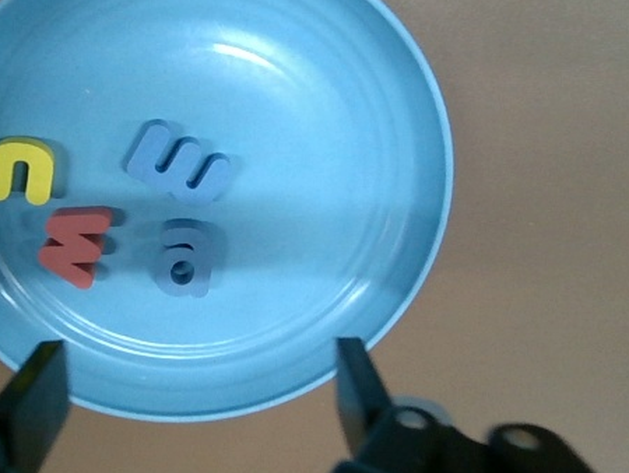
### bigger irl: the blue plate located at x=229, y=41 or the red zigzag letter located at x=71, y=251?
blue plate

### Determine if the red zigzag letter located at x=71, y=251 sits right or left of the blue plate located at x=229, y=41 in the picture.
left

### Tell me whether the yellow letter located at x=28, y=150 is left or right of the blue plate located at x=229, y=41 in the image.
left

### Toward the yellow letter located at x=28, y=150 in the image: is the blue plate located at x=229, y=41 moved up or down?
down

### Does the red zigzag letter located at x=71, y=251 need to move down or up in the image so that it reaches the blue plate located at x=229, y=41?
up

